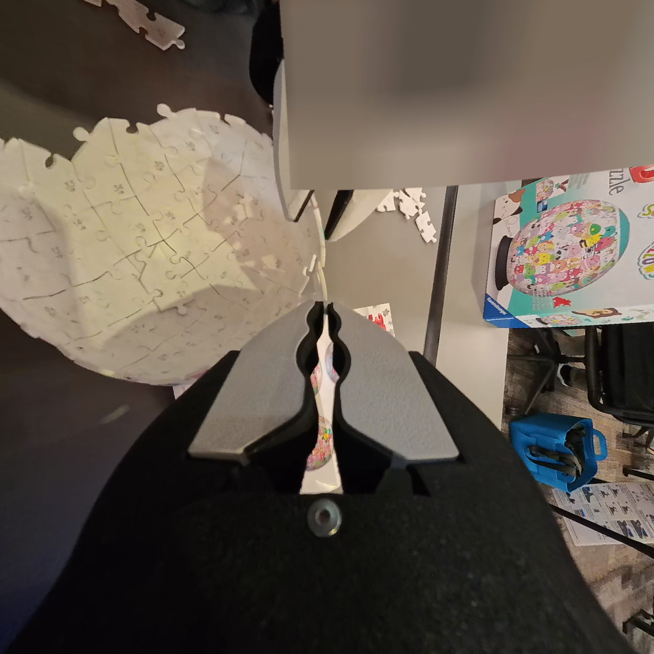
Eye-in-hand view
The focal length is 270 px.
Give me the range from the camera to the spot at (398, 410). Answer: about 7.4 cm
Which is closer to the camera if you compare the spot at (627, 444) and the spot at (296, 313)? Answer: the spot at (296, 313)
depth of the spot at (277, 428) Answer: about 6.8 cm
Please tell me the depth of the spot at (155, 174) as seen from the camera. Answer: about 14.9 cm
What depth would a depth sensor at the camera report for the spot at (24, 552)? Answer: about 14.5 cm
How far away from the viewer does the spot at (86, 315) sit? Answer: about 13.2 cm
